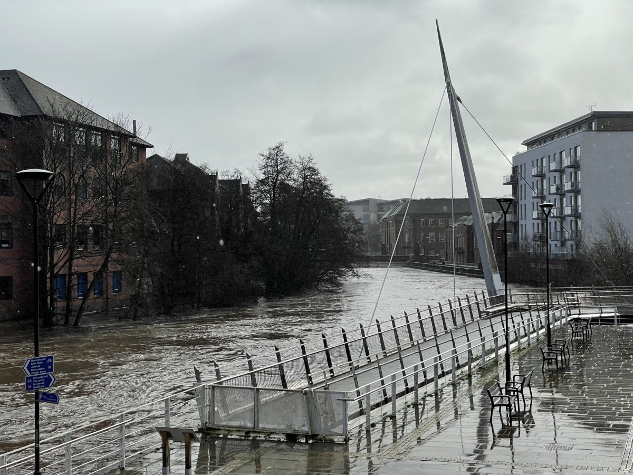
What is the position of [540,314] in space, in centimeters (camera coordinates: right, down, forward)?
(884, 305, 2870)

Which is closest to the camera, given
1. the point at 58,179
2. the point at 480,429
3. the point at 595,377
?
the point at 480,429

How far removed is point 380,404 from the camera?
1370 centimetres

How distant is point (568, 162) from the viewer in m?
70.2

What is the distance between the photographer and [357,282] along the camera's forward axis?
7825cm

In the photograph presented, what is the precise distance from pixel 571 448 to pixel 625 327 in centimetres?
1925

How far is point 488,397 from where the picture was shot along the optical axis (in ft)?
46.8

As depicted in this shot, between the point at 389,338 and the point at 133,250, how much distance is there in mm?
24200

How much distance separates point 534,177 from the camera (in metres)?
79.6

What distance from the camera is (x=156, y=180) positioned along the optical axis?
5578cm

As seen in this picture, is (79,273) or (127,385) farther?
(79,273)

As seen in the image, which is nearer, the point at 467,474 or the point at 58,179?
the point at 467,474

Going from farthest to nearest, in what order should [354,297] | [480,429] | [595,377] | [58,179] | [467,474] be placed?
1. [354,297]
2. [58,179]
3. [595,377]
4. [480,429]
5. [467,474]

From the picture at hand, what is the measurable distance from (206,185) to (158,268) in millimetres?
13590

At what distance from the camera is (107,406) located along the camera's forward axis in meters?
19.3

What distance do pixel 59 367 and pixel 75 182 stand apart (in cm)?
1682

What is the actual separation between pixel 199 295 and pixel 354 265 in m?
29.6

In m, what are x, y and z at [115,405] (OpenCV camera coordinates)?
(-5.37, 4.47, 19.44)

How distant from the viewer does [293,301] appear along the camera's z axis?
56.5 metres

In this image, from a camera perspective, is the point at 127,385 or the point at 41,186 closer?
the point at 127,385

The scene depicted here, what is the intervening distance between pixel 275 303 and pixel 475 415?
43.8 m

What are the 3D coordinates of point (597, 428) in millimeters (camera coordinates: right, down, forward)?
(4410, 2988, 11414)

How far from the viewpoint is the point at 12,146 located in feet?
131
